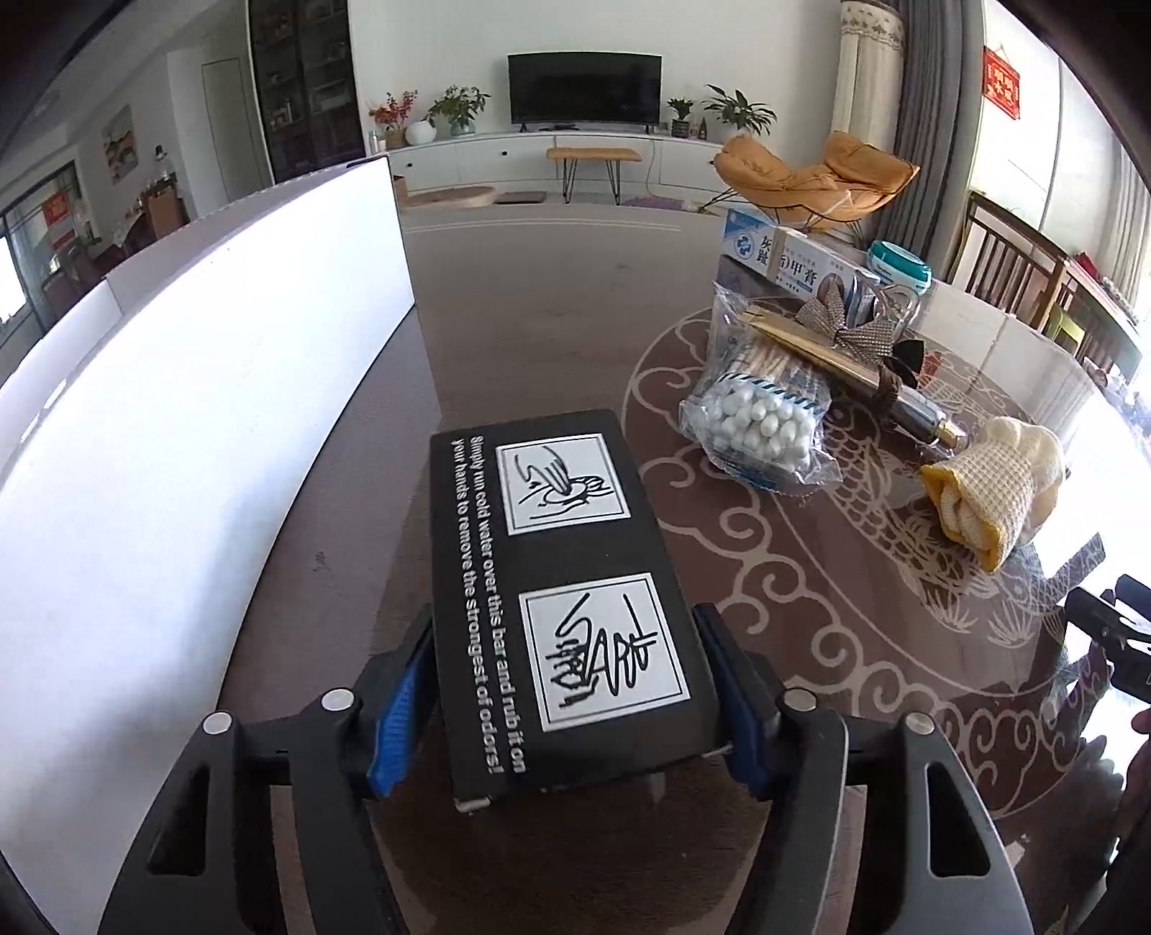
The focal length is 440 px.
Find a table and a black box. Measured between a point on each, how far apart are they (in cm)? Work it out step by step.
Table: at (519, 339), depth ≈ 22.0 cm
Black box: at (558, 576), depth ≈ 10.0 cm
Offset in the image plane ≈ 10.4 cm
Depth offset = 22.0 - 10.0 = 12.0 cm
Total distance = √(offset in the image plane² + depth offset²) = √(10.4² + 12.0²) = 15.9 cm
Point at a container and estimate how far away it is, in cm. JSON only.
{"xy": [195, 403], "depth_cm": 9.7}
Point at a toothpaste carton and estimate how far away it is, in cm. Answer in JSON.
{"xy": [785, 263], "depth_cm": 24.8}
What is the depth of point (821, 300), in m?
0.225
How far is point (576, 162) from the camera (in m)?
1.953
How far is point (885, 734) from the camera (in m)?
0.061
